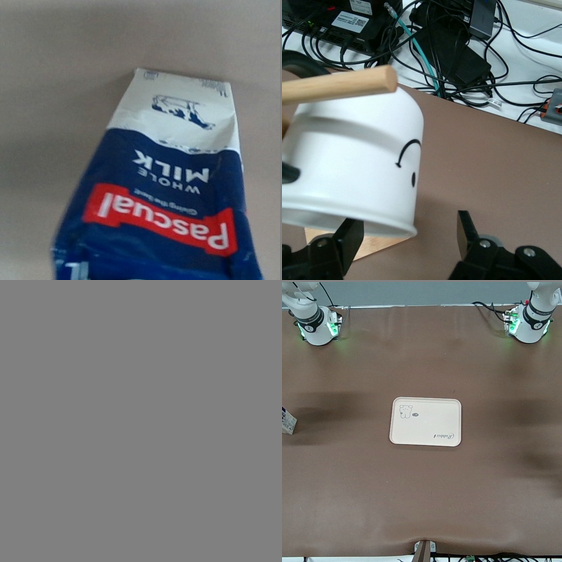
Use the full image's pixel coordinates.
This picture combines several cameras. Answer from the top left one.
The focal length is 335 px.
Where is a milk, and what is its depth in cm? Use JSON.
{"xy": [157, 241], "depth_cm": 11.5}
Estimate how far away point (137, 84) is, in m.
0.230
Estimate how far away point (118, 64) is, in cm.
26.0
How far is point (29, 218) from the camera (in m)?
0.338
